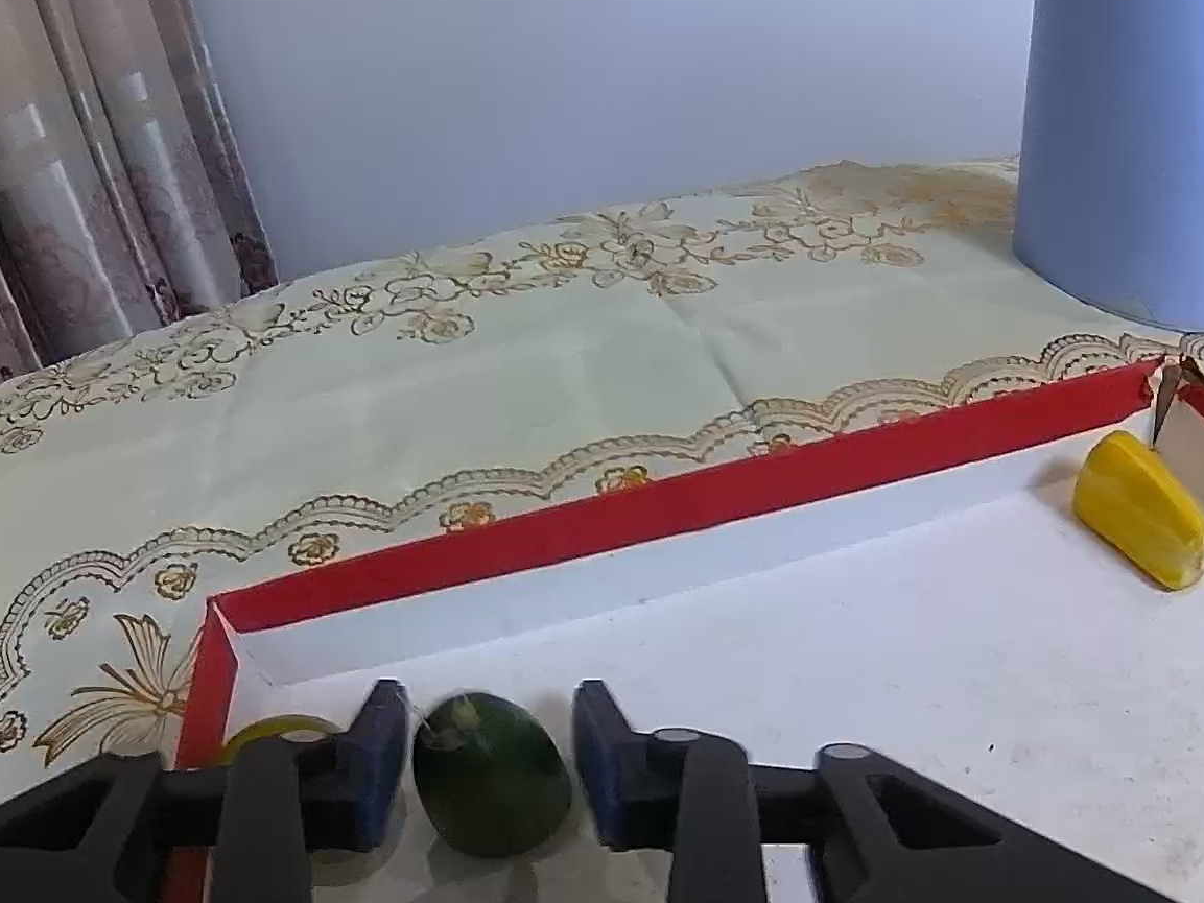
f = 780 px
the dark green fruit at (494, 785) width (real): 2.9 cm
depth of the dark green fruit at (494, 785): 14.4 cm
